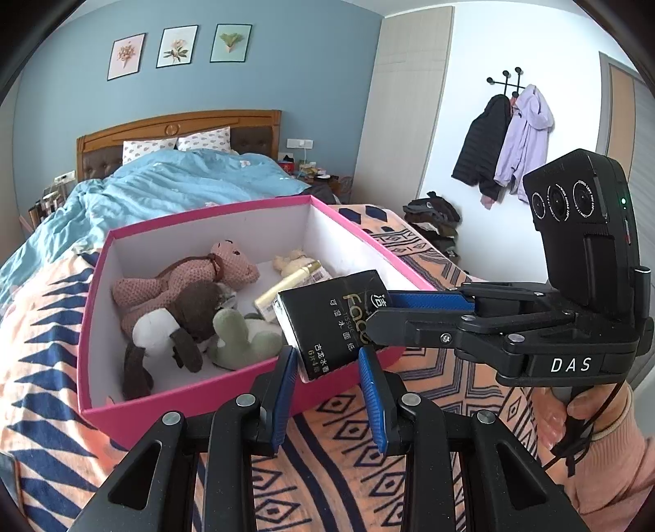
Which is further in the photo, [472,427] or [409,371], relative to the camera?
[409,371]

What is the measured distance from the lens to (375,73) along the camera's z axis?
5.665ft

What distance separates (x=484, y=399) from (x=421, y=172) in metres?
1.86

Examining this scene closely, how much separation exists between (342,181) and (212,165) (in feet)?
4.65

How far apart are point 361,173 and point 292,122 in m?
0.85

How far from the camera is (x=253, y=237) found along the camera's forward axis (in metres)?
0.34

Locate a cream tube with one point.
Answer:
(286, 284)

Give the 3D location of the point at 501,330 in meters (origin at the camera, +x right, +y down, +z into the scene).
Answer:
(0.071, 0.017, 0.086)

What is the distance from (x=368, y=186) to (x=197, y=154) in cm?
157.1

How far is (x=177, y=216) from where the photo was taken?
26.3cm

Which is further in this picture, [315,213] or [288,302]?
[315,213]

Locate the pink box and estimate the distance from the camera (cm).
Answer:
(196, 402), 12.0 cm

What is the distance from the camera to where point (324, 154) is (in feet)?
7.05

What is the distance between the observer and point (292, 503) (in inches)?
5.73

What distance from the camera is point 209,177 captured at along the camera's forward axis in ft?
3.91

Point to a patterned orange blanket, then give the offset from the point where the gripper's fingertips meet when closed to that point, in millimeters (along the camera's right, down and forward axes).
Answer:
[378,485], offset (43, 136, 36)

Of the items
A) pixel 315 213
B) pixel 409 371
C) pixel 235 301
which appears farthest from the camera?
pixel 315 213

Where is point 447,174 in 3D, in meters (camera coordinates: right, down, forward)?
(0.836, -0.807, 1.519)

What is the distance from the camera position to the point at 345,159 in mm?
2270

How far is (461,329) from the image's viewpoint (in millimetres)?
95
